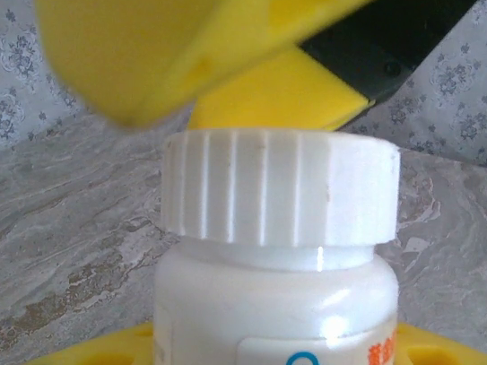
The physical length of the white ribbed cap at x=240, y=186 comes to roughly 4 cm.
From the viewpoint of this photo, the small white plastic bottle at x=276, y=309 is 5 cm away.
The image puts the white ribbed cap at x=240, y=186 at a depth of 5 cm.
